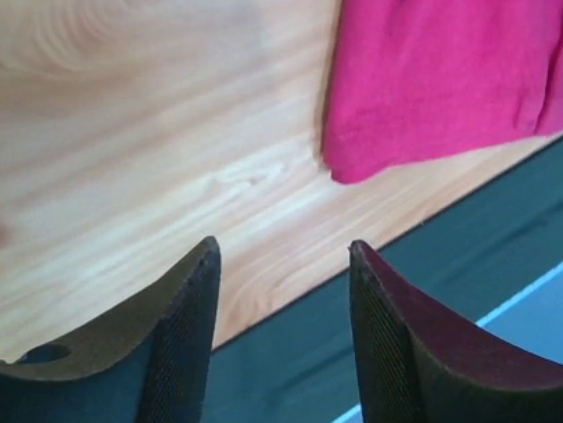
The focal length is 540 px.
What's the z-distance of the surface at (143,171) from the camera?
Answer:
19.6 centimeters, roughly.
What's the z-distance of the surface at (394,180) from the camera?
Answer:
26.4 centimeters, roughly.
What's the z-distance of the surface at (179,289) from the camera?
Answer:
10.5 centimeters, roughly.
What's the z-distance of the surface at (387,50) from the camera?
Answer:
21.2 centimeters, roughly.
What's the z-distance of the surface at (279,107) from the camera?
Answer:
20.8 centimeters, roughly.
